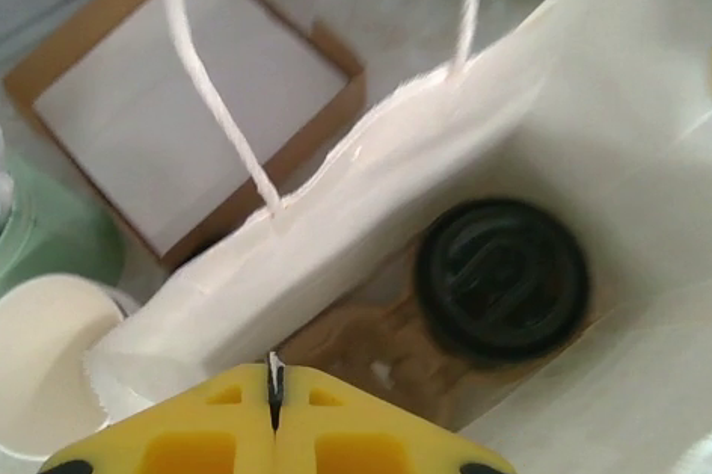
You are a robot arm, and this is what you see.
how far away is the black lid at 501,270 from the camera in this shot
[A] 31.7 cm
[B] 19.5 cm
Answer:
[A]
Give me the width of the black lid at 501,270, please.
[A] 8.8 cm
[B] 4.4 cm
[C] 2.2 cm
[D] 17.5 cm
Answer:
[A]
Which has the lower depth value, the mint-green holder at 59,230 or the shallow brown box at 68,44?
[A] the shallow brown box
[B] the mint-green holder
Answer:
[B]
